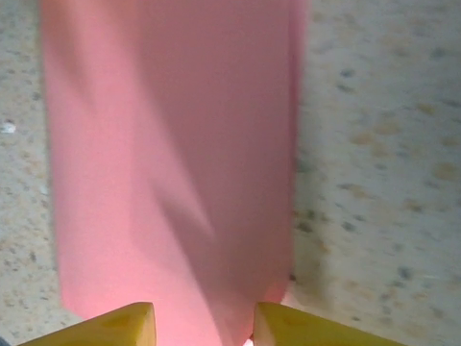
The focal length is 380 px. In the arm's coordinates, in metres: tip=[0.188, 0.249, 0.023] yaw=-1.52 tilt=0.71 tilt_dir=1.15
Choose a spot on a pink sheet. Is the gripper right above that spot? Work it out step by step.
Pink sheet: at (172, 45)
Spot straight below the gripper: (230, 303)
Offset right in the image ~ -0.017 m
Offset up in the image ~ 0.069 m
Image right, in the arm's axes = (cos(yaw), sin(yaw)) = (cos(-1.52), sin(-1.52)) = (0.051, -0.999)
Image up, in the arm's axes = (-sin(yaw), cos(yaw)) = (0.999, 0.051)
Move = offset right * image right + offset up * image up = -0.017 * (0.051, -0.999) + 0.069 * (0.999, 0.051) = (0.068, 0.021) m
Goal = tip + move = (0.188, 0.249) + (0.068, 0.021) = (0.256, 0.270) m
Length of the move = sqrt(0.068**2 + 0.021**2) = 0.071 m
Lined up (within 0.02 m)? 0.071 >= 0.02, so no
